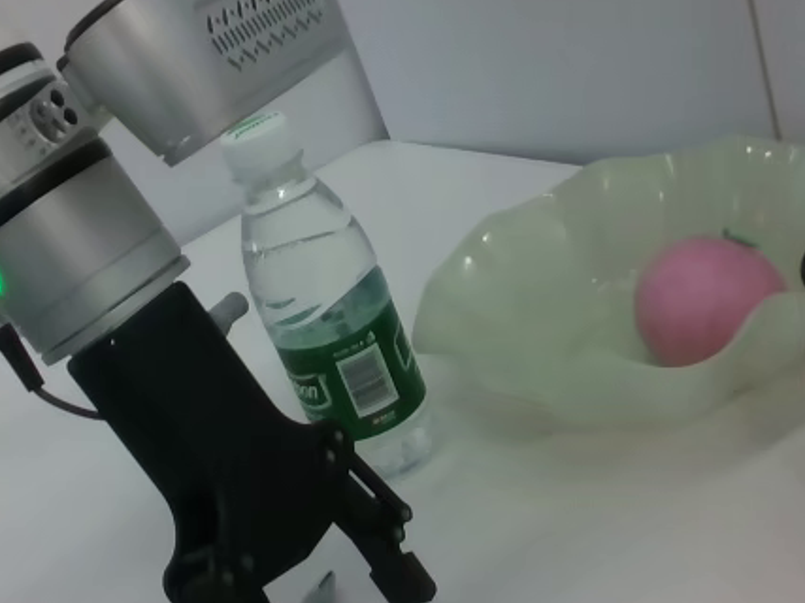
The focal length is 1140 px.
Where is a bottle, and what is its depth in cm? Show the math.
Position in the image: (317, 283)
Edges: (263, 321), (382, 273)
Apparent size = √((382 - 263)² + (321 - 273)²) = 128 px
Physical size ≈ 5.8 cm
Depth = focal length × physical size / apparent size = 1140 × 5.8 / 128 = 51.7 cm
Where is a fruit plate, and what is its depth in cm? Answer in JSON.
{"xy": [526, 304], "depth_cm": 59.9}
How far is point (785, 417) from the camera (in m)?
0.478
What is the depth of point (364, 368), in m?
0.513
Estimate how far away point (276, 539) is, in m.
0.357
